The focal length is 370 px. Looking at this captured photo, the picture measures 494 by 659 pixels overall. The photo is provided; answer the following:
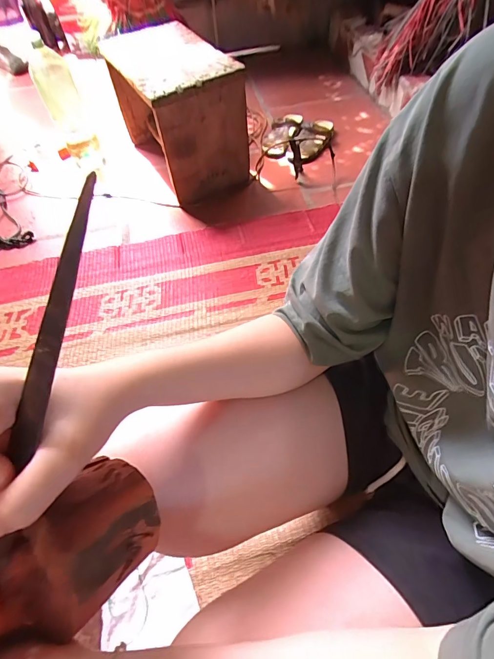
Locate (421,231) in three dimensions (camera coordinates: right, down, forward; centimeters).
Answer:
(11.5, -6.5, 24.5)

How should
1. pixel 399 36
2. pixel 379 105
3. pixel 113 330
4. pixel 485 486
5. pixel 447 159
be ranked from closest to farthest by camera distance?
pixel 447 159 → pixel 485 486 → pixel 113 330 → pixel 399 36 → pixel 379 105

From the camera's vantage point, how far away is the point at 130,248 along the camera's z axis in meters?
0.961

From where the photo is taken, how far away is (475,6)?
1.138 meters

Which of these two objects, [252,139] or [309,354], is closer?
[309,354]

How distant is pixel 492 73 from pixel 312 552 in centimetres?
37.0

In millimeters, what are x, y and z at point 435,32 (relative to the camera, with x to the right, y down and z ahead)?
(602, -947, 1189)

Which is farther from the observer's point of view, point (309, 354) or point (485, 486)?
point (309, 354)

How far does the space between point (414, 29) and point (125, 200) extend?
1.099 meters

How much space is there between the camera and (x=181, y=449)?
0.987ft

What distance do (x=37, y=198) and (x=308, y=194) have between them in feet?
2.511

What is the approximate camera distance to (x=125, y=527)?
0.223 metres

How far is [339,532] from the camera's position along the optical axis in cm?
35.6

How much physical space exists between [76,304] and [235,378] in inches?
26.99

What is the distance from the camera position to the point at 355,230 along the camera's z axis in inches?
10.96

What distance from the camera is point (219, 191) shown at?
1.085m

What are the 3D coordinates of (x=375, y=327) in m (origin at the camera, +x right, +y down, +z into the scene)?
(0.112, -0.001, 0.325)

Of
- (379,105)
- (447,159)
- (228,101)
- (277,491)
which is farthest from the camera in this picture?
(379,105)

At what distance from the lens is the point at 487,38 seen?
20.0 cm

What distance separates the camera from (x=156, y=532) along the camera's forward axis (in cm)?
24.3

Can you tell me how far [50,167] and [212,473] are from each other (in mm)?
1165

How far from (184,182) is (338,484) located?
2.781 ft

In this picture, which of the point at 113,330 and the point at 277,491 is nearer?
the point at 277,491
